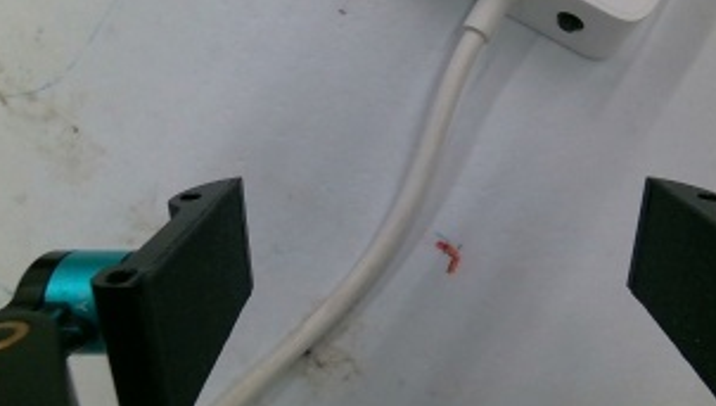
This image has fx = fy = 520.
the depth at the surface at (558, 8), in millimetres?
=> 153 millimetres.
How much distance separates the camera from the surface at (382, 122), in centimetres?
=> 18 centimetres.
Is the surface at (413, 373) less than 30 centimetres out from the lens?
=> Yes.
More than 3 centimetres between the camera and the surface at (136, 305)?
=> Yes.
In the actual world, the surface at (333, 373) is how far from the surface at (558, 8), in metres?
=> 0.14 metres.
